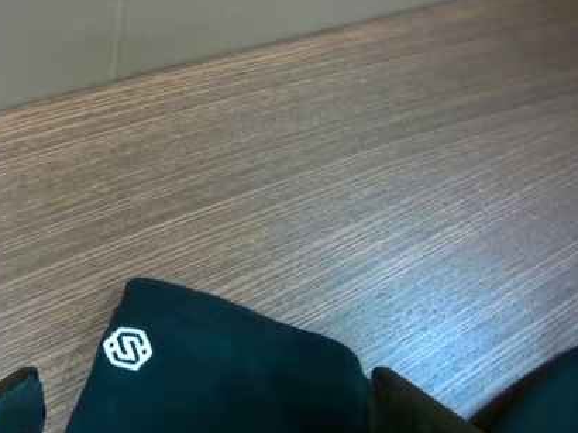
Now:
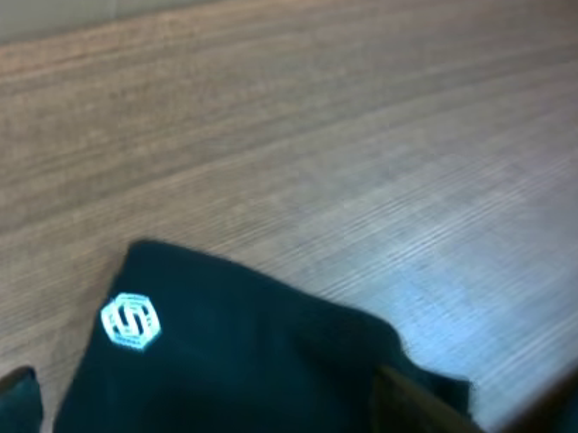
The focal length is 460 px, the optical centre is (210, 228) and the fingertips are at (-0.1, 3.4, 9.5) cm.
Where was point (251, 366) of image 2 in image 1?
[229, 385]
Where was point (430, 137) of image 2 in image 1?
[393, 180]
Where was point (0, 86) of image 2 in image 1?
[17, 145]
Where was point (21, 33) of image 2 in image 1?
[34, 97]
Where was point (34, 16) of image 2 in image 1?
[46, 84]
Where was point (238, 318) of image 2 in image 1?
[218, 343]
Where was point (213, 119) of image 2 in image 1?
[200, 168]
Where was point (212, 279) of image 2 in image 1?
[196, 311]
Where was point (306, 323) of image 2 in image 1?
[278, 347]
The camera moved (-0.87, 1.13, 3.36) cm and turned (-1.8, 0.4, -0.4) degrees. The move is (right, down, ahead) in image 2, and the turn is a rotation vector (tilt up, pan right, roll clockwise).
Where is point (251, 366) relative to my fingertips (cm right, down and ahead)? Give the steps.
Match in image 1: (229, 385)
Lens distortion: small
With the camera's turn undone = (229, 385) rotated by (1.8, -0.4, 0.4) degrees = (225, 369)
Disparity in x = 225 − 251 = -26 px
Pixels from centre = 225 − 210 = 15 px
Depth = (focal length × move right − pixels from centre × move ahead) / disparity = (460 × (-0.87) − 15 × 3.36) / (-26) = (-400.2 − 50.4) / (-26) = -450.6 / (-26) = 17.3 cm
Right of the camera = (x − centre x) × depth / focal length = (251 − 210) × 17.3 / 460 = 1.5 cm
Down from the camera = (y − centre y) × depth / focal length = (366 − 228) × 17.3 / 460 = 5.2 cm
From the fingertips = (right, down, depth) − fingertips = (1.5, 5.2, 17.3) − (-0.1, 3.4, 9.5) = (1.6, 1.8, 7.8) cm
Would closing now pinch that exact spot? no
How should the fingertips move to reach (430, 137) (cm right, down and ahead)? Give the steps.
Match in image 1: (393, 180)
Lens distortion: small
With the camera's turn undone = (393, 180) rotated by (1.8, -0.4, 0.4) degrees = (390, 167)
Disparity in x = 390 − 430 = -40 px
Pixels from centre = 390 − 210 = 180 px
Depth = (focal length × move right − pixels from centre × move ahead) / disparity = (460 × (-0.87) − 180 × 3.36) / (-40) = (-400.2 − 604.8) / (-40) = -1005 / (-40) = 25.1 cm
Right of the camera ≈ 12.1 cm
Down from the camera ≈ -5.0 cm
From the fingertips = (right, down, depth) − fingertips = (12.1, -5.0, 25.1) − (-0.1, 3.4, 9.5) = (12.2, -8.4, 15.6) cm
Would closing now pinch that exact spot? no
